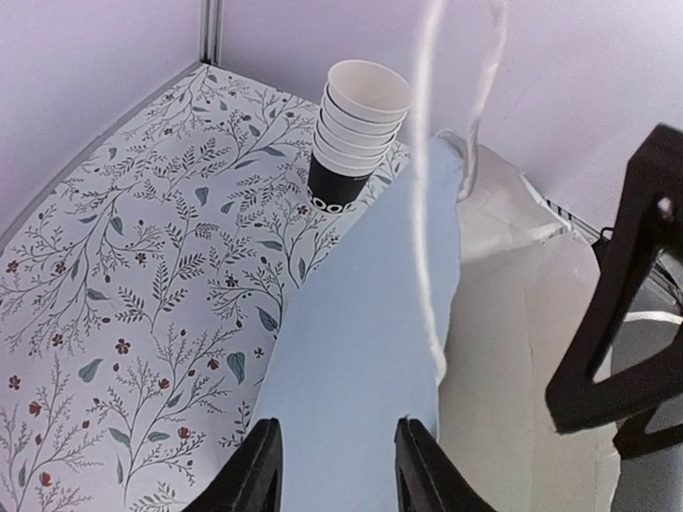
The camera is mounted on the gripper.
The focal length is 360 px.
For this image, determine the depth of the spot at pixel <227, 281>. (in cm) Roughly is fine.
40 cm.
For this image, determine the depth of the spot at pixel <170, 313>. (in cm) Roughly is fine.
36 cm.
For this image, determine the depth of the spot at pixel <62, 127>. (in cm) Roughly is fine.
39 cm.
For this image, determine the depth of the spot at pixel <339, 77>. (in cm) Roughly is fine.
34 cm.
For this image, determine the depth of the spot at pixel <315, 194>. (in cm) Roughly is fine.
45 cm.
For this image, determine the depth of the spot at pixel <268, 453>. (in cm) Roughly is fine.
8 cm.
